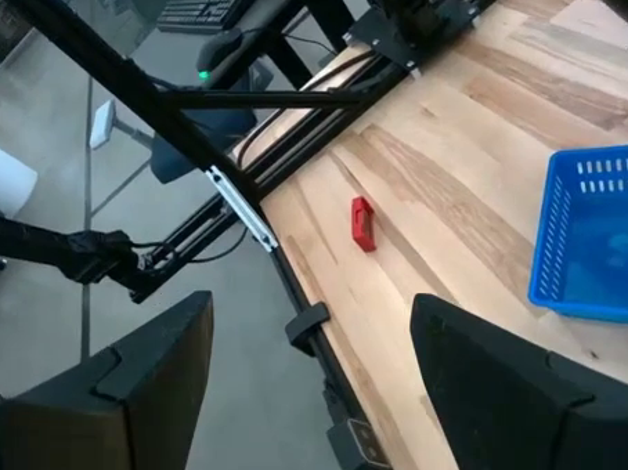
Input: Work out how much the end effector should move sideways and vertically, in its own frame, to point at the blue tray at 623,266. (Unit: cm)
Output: 29.1 cm right; 10.3 cm down
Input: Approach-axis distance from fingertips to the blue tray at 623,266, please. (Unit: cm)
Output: 25.3 cm
